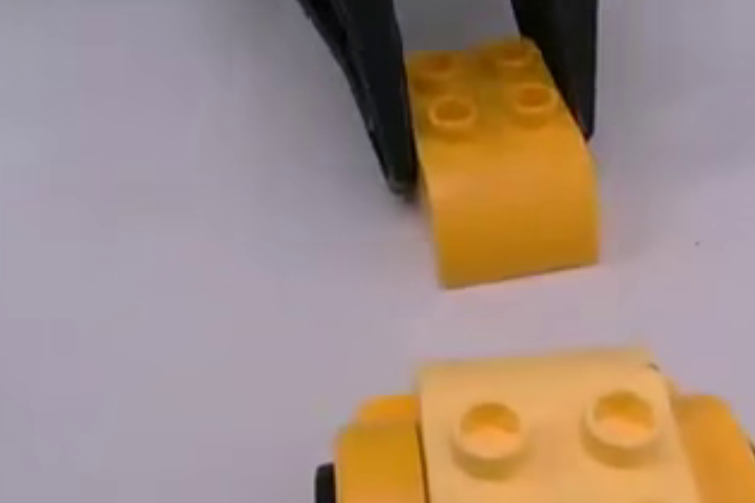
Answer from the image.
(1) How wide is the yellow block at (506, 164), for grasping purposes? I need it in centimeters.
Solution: 3.3cm wide.
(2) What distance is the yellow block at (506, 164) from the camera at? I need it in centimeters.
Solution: 17.9cm, roughly.
